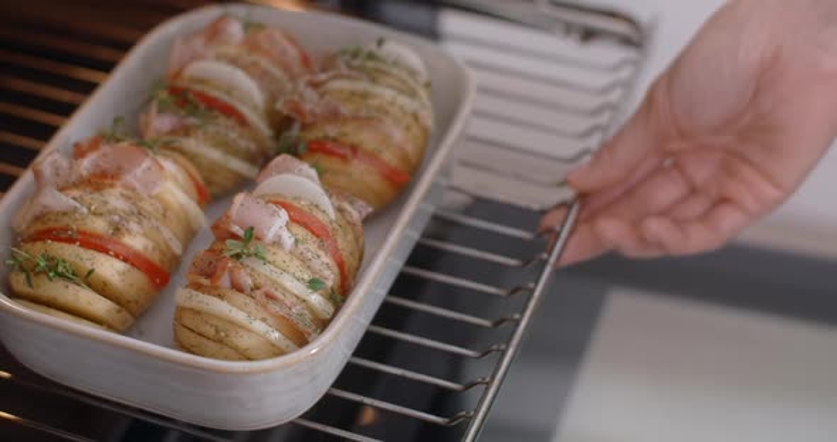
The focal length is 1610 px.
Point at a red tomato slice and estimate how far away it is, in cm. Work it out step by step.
Location: (105, 250)
Opposite edges: (37, 231), (169, 275)
Span in pixels = √((169 - 37)² + (275 - 231)²) = 139 px
True span ≈ 5.8 cm
Distance from the camera = focal length · true span / span in pixels = 1610 · 5.8 / 139 = 67.2 cm
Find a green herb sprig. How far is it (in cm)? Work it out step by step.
Location: (46, 268)
Opposite edges: (6, 259), (88, 278)
Span in pixels = √((88 - 6)² + (278 - 259)²) = 84 px
True span ≈ 3.4 cm
Distance from the camera = focal length · true span / span in pixels = 1610 · 3.4 / 84 = 65.2 cm
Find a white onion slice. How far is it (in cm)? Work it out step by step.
Location: (233, 316)
Opposite edges: (178, 291), (298, 347)
Span in pixels = √((298 - 178)² + (347 - 291)²) = 132 px
True span ≈ 5.3 cm
Distance from the camera = focal length · true span / span in pixels = 1610 · 5.3 / 132 = 64.6 cm
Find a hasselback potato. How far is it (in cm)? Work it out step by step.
Location: (271, 268)
Opposite edges: (202, 354), (329, 196)
Span in pixels = √((329 - 202)² + (354 - 196)²) = 203 px
True span ≈ 8.4 cm
Distance from the camera = focal length · true span / span in pixels = 1610 · 8.4 / 203 = 66.6 cm
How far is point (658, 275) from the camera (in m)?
0.86
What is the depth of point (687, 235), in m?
0.82
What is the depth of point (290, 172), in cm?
71.0
